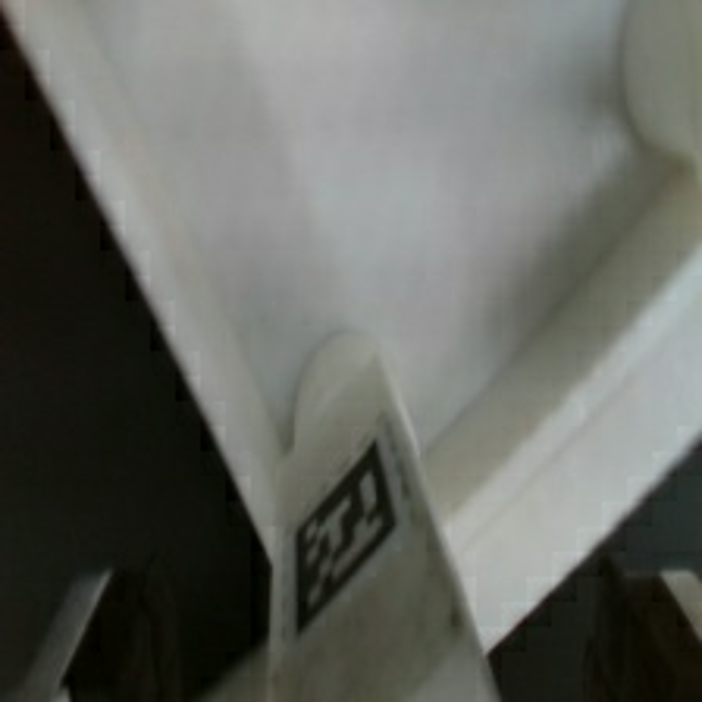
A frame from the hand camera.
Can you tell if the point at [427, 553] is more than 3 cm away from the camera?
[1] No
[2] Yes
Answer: 2
